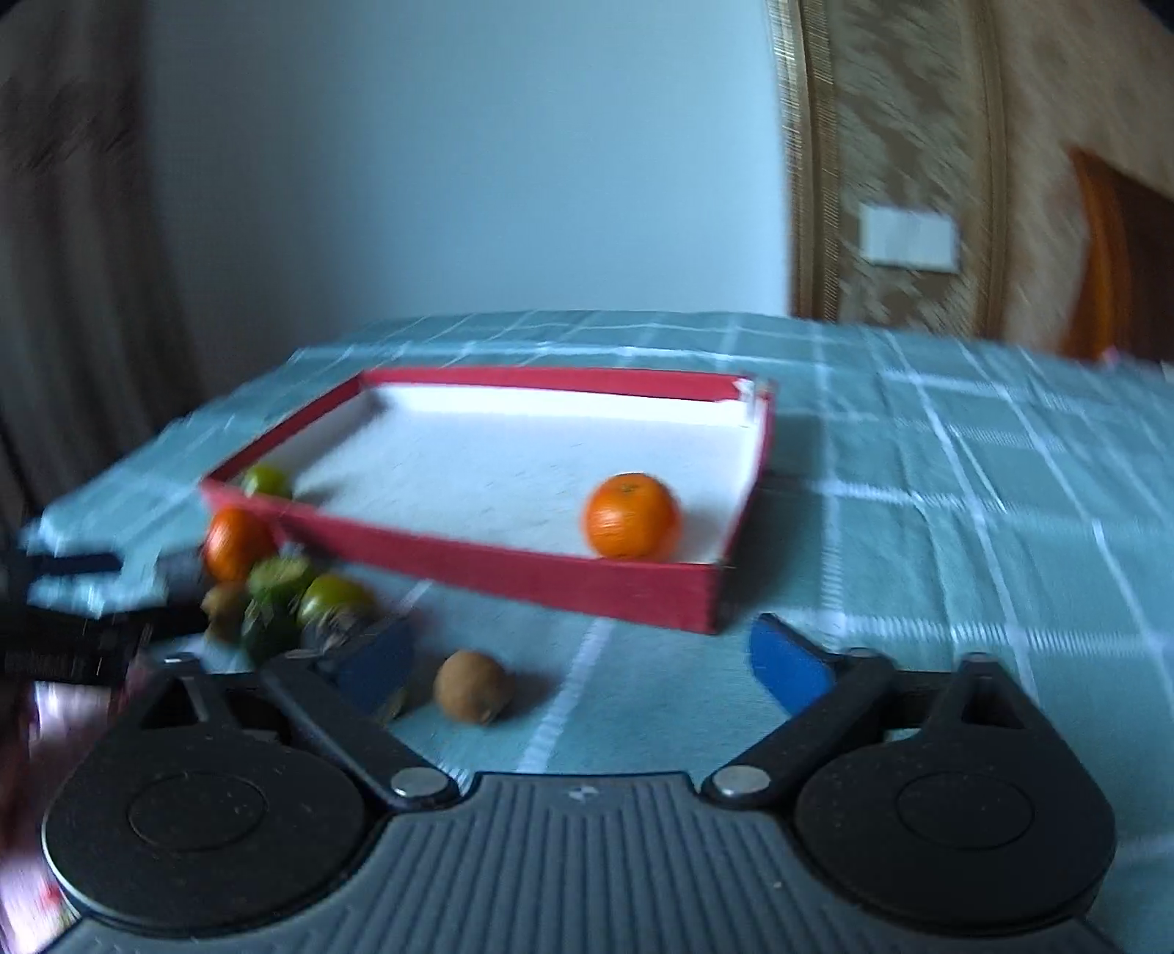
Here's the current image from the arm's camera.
The brown fruit lies at roughly 17.2 cm from the camera.
The true width of the brown fruit is 2.8 cm.
